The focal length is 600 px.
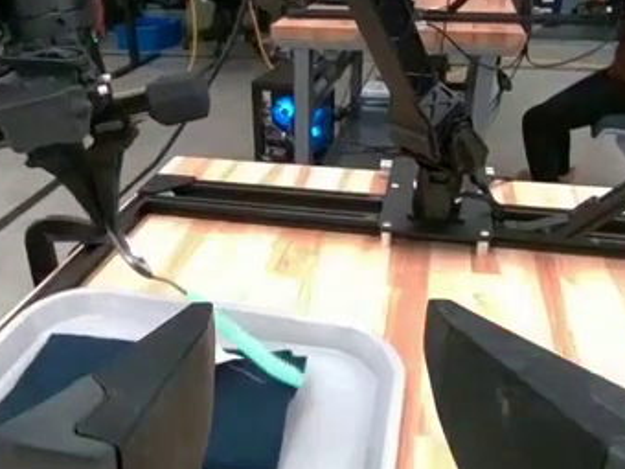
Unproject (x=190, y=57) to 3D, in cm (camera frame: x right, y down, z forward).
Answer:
(-99.4, -142.7, 472.5)

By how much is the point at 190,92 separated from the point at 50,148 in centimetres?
9.8

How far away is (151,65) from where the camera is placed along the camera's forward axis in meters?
4.653

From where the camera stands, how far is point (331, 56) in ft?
8.390

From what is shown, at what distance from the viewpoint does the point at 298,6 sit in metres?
2.118

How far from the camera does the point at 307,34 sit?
1875 millimetres

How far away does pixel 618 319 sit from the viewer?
57.7cm

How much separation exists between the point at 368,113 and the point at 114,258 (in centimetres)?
267.8

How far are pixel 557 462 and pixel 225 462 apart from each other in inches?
15.09

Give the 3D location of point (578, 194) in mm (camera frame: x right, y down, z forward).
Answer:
(341, -53, 792)

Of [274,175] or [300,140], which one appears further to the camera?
[300,140]

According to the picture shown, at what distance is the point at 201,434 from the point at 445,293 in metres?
0.541

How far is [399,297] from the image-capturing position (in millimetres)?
609

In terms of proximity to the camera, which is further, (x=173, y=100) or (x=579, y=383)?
(x=173, y=100)

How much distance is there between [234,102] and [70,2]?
3610 millimetres

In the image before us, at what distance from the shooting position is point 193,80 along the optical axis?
38.8 centimetres

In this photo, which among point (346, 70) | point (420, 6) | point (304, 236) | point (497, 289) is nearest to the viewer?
point (497, 289)

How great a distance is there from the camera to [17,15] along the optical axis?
351mm

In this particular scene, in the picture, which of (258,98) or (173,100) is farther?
(258,98)

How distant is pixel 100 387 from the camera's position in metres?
0.070

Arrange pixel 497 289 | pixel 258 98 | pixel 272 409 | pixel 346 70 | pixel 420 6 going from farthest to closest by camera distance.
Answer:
1. pixel 346 70
2. pixel 258 98
3. pixel 420 6
4. pixel 497 289
5. pixel 272 409

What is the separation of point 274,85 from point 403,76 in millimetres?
2105

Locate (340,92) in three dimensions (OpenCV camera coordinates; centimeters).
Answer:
(13.7, -71.8, 302.2)
